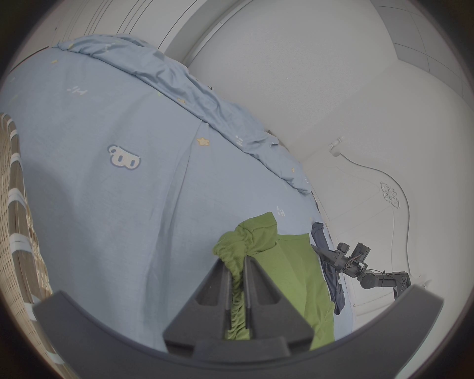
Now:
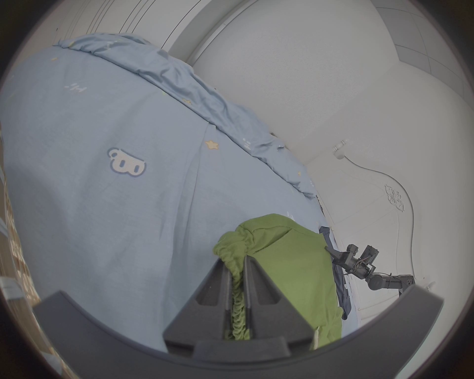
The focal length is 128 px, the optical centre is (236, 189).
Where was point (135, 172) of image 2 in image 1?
[131, 165]
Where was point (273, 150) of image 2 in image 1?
[266, 147]
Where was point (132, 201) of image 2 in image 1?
[128, 190]
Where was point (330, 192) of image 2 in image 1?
[326, 189]
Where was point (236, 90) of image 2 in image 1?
[233, 88]
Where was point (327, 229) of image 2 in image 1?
[321, 224]
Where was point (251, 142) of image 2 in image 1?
[244, 139]
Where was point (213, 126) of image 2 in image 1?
[206, 124]
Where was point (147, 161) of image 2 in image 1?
[142, 156]
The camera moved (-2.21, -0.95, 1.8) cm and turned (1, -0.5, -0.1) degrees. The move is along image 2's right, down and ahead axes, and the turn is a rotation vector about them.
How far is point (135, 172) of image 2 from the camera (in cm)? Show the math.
Match in image 1: (131, 165)
Lens distortion: too large to triangulate
Estimated depth ≈ 12.5 cm
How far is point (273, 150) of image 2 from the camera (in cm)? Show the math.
Match in image 1: (266, 147)
Lens distortion: small
Corrected for the turn = (266, 147) rotated by (-1, 0.5, 0.1) degrees = (267, 149)
Disparity in x = 267 − 273 = -6 px, too small to triangulate
Estimated depth ≈ 51.5 cm
